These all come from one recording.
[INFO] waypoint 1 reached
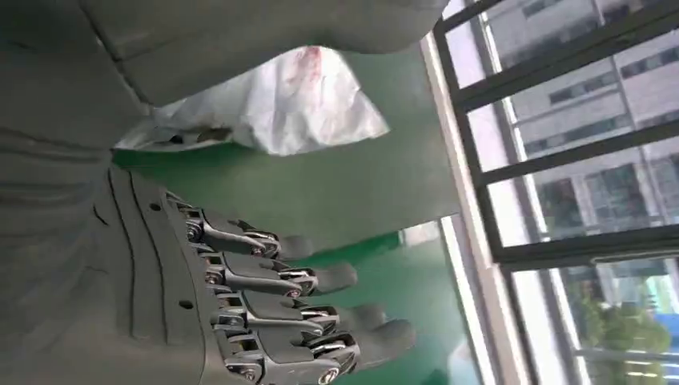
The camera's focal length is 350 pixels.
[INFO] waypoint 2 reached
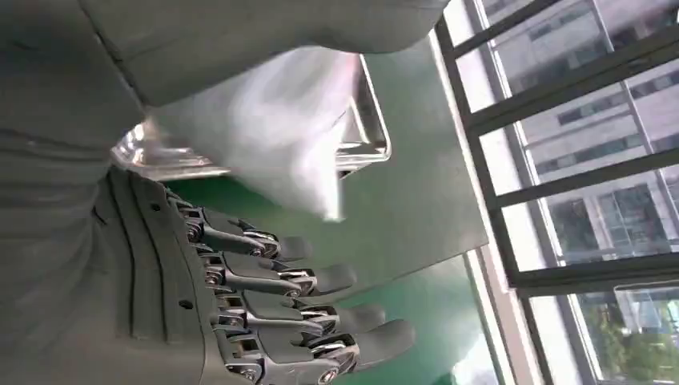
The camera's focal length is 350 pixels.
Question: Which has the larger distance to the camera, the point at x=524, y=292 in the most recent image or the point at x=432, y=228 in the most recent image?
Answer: the point at x=524, y=292 in the most recent image

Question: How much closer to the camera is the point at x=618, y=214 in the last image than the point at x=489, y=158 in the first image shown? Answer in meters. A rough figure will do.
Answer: 0.4 m

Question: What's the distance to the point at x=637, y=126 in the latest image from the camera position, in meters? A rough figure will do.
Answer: 2.1 m

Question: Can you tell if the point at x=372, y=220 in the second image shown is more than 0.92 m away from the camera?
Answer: nope

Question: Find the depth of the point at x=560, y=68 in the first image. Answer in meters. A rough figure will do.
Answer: 2.3 m

